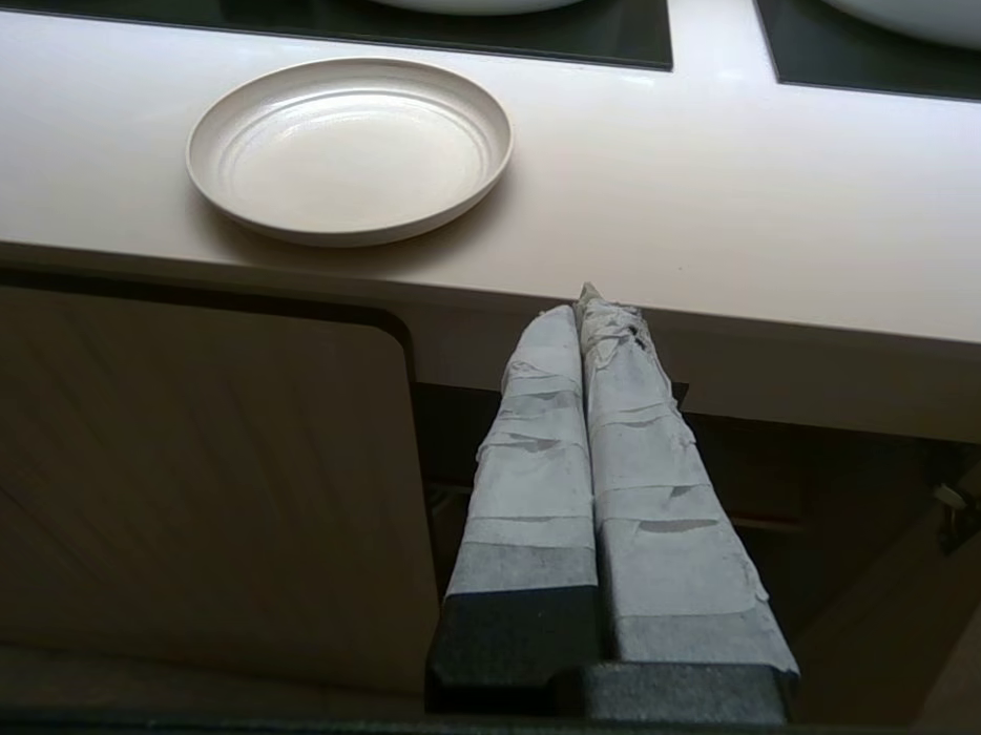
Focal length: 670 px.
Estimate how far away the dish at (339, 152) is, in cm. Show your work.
Actual size: about 19.7 cm
Edge pixels: (186, 152), (510, 152)
Size in the image = 510 - 186 = 324 px
Depth = focal length * actual size / size in the image = 670 * 19.7 / 324 = 40.7 cm
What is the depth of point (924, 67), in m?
0.57
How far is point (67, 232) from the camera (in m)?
0.38
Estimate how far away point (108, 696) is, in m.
1.04
